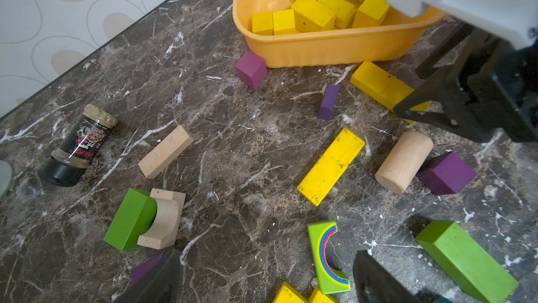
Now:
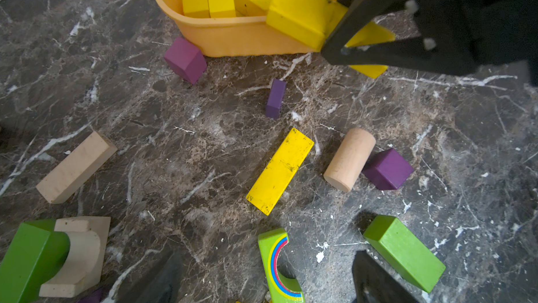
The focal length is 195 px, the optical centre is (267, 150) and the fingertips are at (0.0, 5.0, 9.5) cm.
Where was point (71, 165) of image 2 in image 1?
[162, 149]
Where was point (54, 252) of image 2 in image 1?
[147, 213]
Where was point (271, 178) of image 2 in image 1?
[321, 173]
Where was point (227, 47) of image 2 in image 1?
[287, 59]
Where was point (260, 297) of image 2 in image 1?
[306, 281]
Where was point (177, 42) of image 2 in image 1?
[246, 55]
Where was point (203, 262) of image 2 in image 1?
[256, 241]
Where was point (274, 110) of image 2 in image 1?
[328, 111]
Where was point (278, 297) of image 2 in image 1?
[325, 280]
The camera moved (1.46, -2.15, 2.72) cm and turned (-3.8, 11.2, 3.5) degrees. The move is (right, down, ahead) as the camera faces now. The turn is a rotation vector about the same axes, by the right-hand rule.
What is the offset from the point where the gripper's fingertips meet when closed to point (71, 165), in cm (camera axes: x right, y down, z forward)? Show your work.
In image 1: (162, 149)
Lens distortion: small
Without the rotation = (162, 149) rotated by (3.8, -11.2, -3.5) degrees = (106, 144)
Parallax in x = 106 - 71 = 35 px
Pixels from centre = 106 - 267 = -161 px
Depth = (focal length * move right - pixels from centre * move ahead) / parallax = (195 * 1.46 - (-161) * 2.72) / 35 = (284.7 - (-437.92)) / 35 = 722.62 / 35 = 20.6 cm
Right of the camera = (x - centre x) * depth / focal length = (71 - 267) * 20.6 / 195 = -20.7 cm
Down from the camera = (y - centre y) * depth / focal length = (165 - 150) * 20.6 / 195 = 1.6 cm
From the fingertips = (right, down, depth) - fingertips = (-20.7, 1.6, 20.6) - (0.0, 5.0, 9.5) = (-20.7, -3.4, 11.1) cm
Between the fingers? no
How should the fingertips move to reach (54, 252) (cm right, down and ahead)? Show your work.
In image 1: (147, 213)
Lens distortion: small
Without the rotation = (147, 213) rotated by (3.8, -11.2, -3.5) degrees = (95, 217)
Parallax in x = 95 - 54 = 41 px
Pixels from centre = 95 - 267 = -172 px
Depth = (focal length * move right - pixels from centre * move ahead) / parallax = (195 * 1.46 - (-172) * 2.72) / 41 = (284.7 - (-467.84)) / 41 = 752.54 / 41 = 18.4 cm
Right of the camera ~ -20.2 cm
Down from the camera ~ 9.1 cm
From the fingertips = (right, down, depth) - fingertips = (-20.2, 9.1, 18.4) - (0.0, 5.0, 9.5) = (-20.2, 4.1, 8.9) cm
Between the fingers? no
